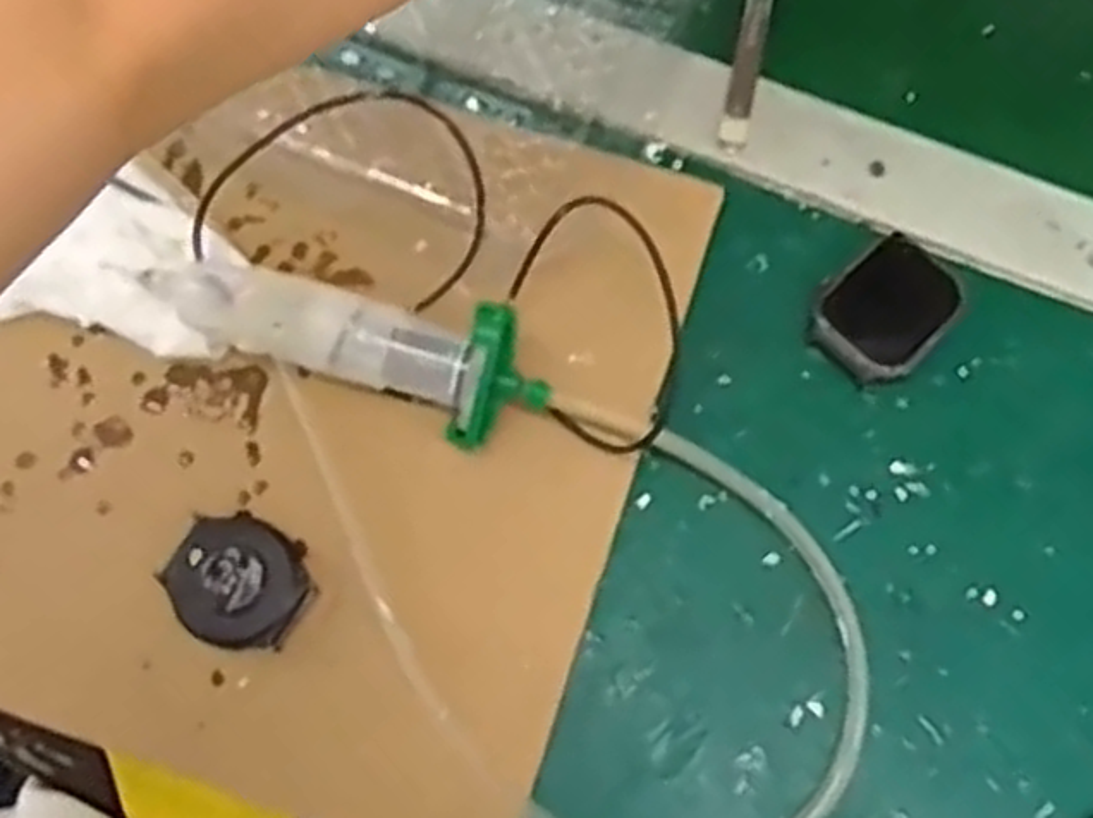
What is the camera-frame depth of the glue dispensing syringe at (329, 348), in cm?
40.9
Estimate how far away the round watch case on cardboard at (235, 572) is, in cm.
40.0
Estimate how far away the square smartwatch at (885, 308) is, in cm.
42.3
